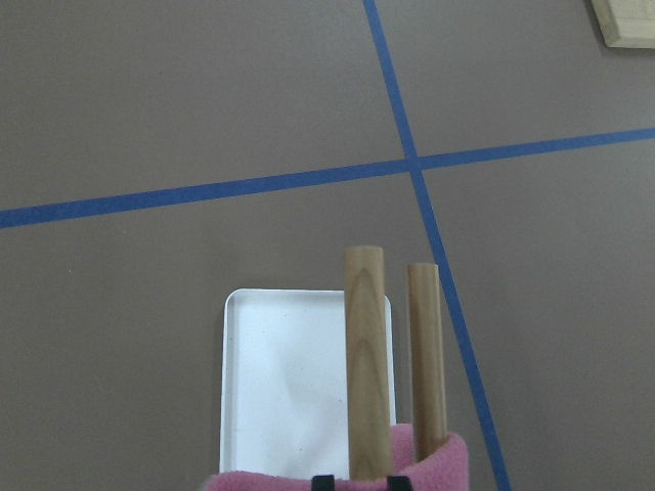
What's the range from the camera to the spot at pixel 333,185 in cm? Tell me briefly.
The camera is 32.4 cm from the spot at pixel 333,185.
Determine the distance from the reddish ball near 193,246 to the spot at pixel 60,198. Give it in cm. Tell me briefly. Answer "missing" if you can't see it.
missing
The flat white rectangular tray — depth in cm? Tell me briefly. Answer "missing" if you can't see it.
It's about 28.5 cm away.
